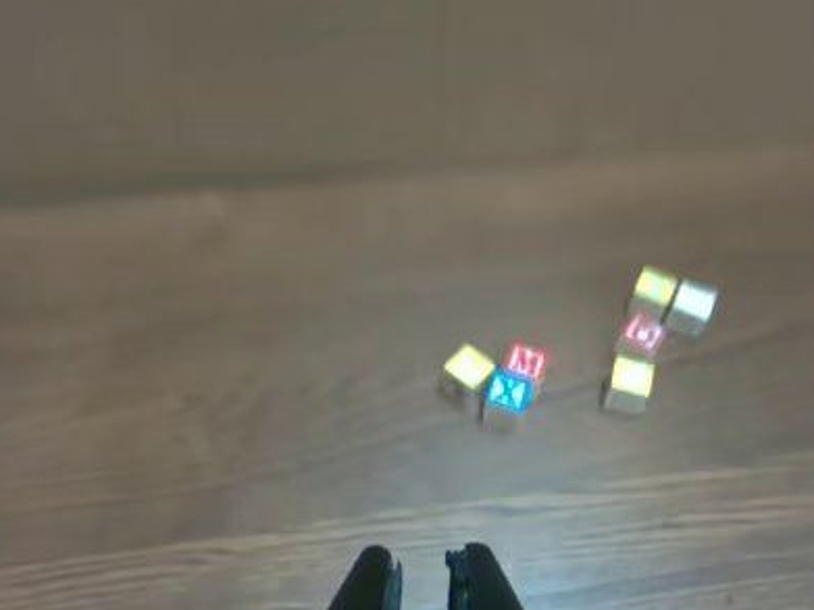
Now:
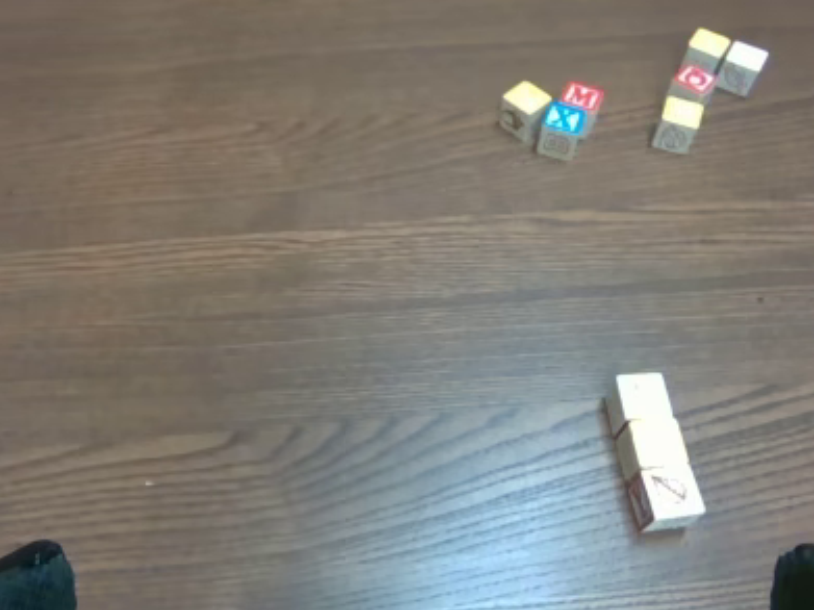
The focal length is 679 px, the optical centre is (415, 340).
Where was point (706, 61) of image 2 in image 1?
[652, 310]
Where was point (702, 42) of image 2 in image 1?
[647, 287]
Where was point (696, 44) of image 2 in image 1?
[641, 290]
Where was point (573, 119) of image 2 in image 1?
[518, 392]
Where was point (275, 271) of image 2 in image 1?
[199, 595]
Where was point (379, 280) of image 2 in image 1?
[314, 600]
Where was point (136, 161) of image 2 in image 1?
[51, 454]
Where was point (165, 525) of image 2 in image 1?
out of view
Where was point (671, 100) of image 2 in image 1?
[619, 362]
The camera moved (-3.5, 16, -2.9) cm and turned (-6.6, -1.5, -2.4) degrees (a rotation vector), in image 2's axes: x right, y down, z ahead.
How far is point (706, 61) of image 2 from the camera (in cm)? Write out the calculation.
Same point in image 1: (652, 310)
Lens distortion: small
Without the rotation = (652, 310) rotated by (6.6, 1.5, 2.4) degrees = (678, 241)
Shift in y = 241 - 61 = 180 px
Pixels from centre = 241 - 340 = -99 px
Depth = (focal length * move down - pixels from centre * move ahead) / shift = (679 * 16 - (-99) * (-2.9)) / 180 = (10864 - 287.1) / 180 = 10576.9 / 180 = 58.8 cm
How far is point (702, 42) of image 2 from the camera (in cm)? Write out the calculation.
Same point in image 1: (647, 287)
Lens distortion: small
Without the rotation = (647, 287) rotated by (6.6, 1.5, 2.4) degrees = (674, 217)
Shift in y = 217 - 42 = 175 px
Pixels from centre = 217 - 340 = -123 px
Depth = (focal length * move down - pixels from centre * move ahead) / shift = (679 * 16 - (-123) * (-2.9)) / 175 = (10864 - 356.7) / 175 = 10507.3 / 175 = 60.0 cm
